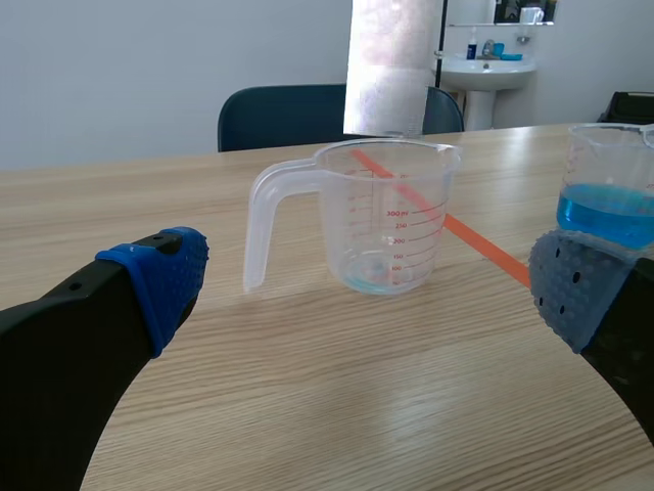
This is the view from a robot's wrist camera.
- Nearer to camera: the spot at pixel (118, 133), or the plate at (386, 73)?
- The plate at (386, 73) is in front.
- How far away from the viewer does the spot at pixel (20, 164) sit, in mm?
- 1026 mm, roughly.
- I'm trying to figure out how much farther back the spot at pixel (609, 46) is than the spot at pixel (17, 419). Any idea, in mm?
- by 1544 mm
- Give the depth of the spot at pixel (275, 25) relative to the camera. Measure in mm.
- I'd say 1066 mm.
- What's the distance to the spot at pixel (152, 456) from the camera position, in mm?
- 166 mm.
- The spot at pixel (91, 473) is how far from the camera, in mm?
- 159 mm, roughly.
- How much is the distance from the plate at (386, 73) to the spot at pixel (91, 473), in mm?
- Estimated: 227 mm.
